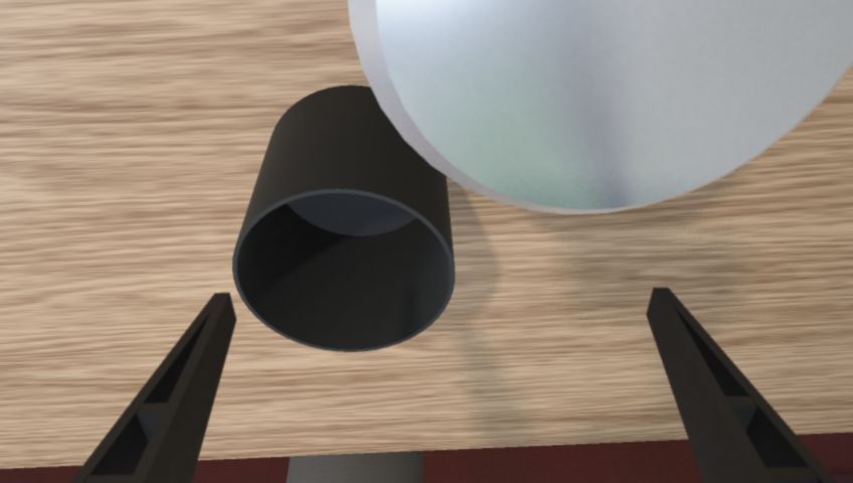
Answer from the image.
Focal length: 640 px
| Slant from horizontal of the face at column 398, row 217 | 0 deg |
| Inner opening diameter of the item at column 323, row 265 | 6 cm |
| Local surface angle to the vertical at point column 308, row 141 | 0 deg |
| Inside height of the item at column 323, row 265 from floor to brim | 6 cm |
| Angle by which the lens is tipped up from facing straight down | 40 deg |
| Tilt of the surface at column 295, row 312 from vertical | 0 deg |
